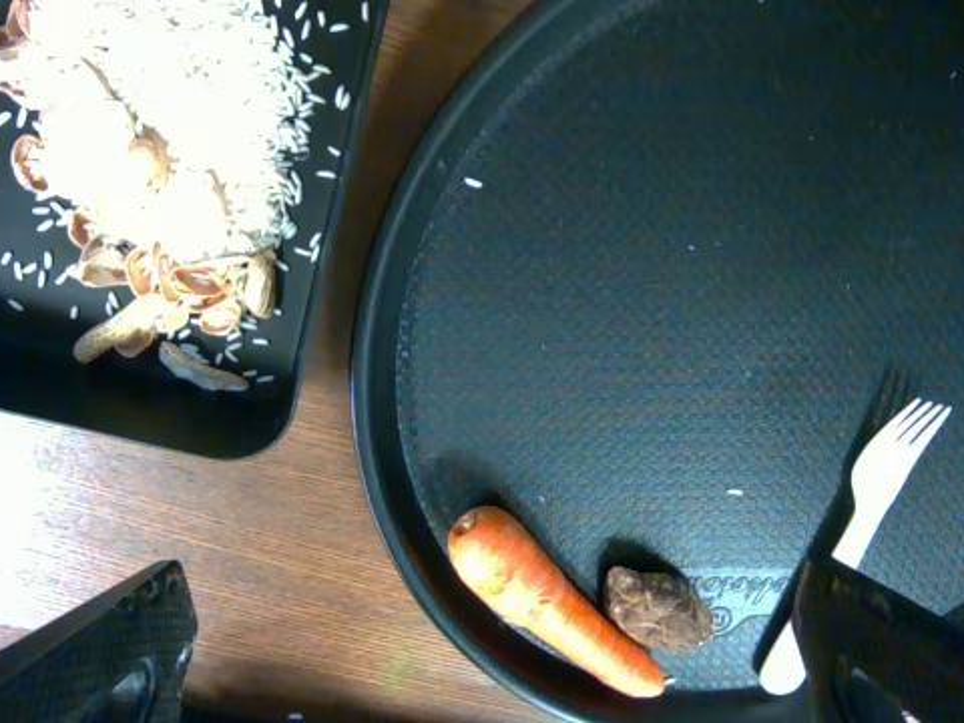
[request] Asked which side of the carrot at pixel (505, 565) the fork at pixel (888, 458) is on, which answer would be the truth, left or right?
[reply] right
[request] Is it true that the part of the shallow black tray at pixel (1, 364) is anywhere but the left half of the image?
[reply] no
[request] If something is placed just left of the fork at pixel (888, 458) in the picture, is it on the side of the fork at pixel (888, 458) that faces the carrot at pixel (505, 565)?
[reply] yes
